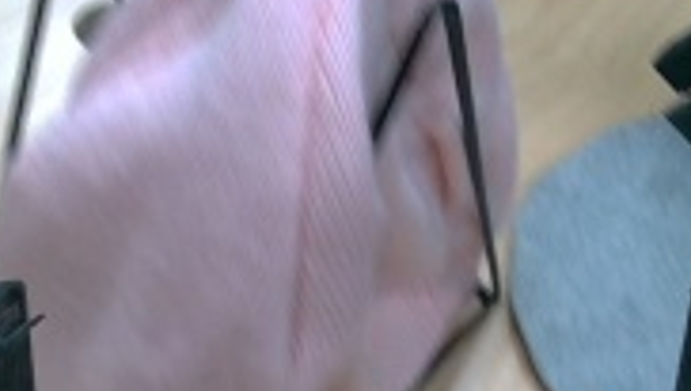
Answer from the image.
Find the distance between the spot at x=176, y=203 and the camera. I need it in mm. 138 mm
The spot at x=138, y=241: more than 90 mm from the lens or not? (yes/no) Yes
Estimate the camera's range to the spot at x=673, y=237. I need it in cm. 35.7 cm
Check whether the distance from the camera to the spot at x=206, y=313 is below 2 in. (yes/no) No
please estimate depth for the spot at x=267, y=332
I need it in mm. 135 mm
